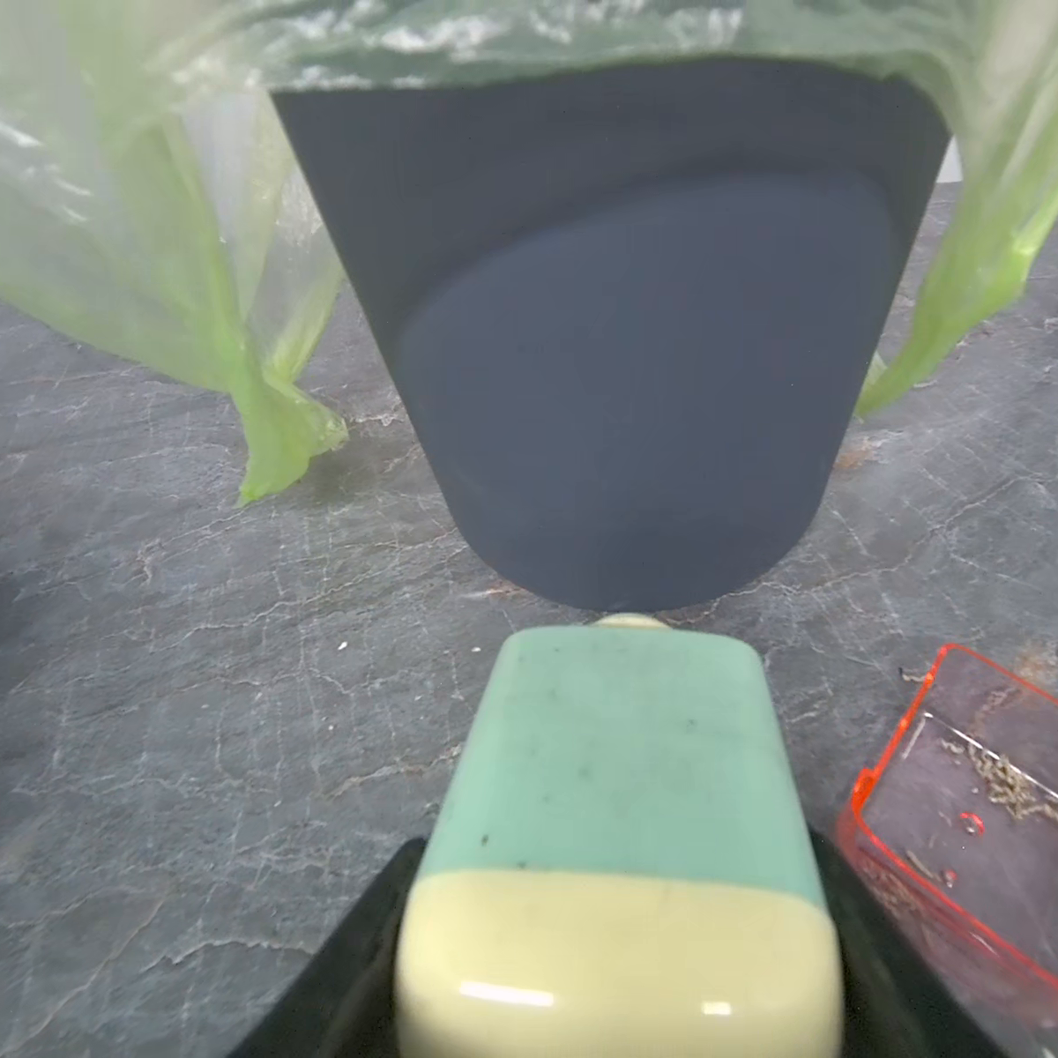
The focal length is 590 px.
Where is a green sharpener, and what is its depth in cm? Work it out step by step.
Pixel: (607, 761)
Endpoints: (432, 836), (807, 836)
Apparent size = 807 - 432 = 375 px
Real size ≈ 4.5 cm
Depth = focal length * real size / apparent size = 590 * 4.5 / 375 = 7.1 cm
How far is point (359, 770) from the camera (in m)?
0.174
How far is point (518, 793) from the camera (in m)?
0.072
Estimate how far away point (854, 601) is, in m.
0.202
